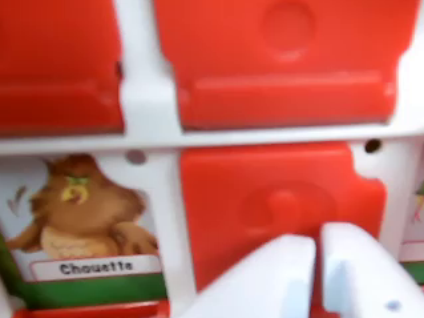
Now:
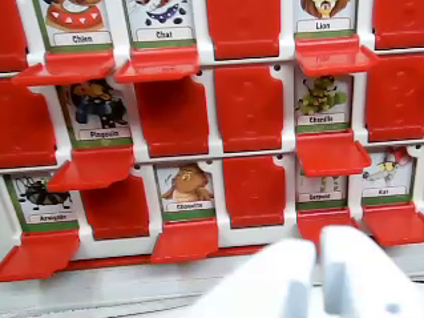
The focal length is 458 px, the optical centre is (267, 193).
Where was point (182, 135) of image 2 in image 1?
[12, 56]
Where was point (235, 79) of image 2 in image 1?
out of view
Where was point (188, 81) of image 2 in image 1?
out of view
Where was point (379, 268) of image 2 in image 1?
on the gripper
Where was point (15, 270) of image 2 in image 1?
out of view
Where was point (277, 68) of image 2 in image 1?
out of view
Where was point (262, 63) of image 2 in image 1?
out of view
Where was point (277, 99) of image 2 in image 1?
out of view
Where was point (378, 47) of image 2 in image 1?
out of view
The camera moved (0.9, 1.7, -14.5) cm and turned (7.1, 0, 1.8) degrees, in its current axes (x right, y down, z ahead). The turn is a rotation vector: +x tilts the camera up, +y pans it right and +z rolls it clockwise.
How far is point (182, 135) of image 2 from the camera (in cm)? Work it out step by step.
In image 1: (12, 56)
Lens distortion: small
With the camera's turn undone = (12, 56) rotated by (-7.1, 0, -1.8) degrees = (16, 124)
Shift in x = 16 − 182 = -166 px
Pixels from centre = 16 − 267 = -251 px
Depth = (focal length × move right − pixels from centre × move ahead) / shift = (458 × 0.9 − (-251) × (-14.5)) / (-166) = (412.2 − 3639.5) / (-166) = -3227.3 / (-166) = 19.4 cm
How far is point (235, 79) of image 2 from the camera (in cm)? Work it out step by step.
In image 1: out of view, so can't triangulate
Depth by eye ≈ 18.7 cm
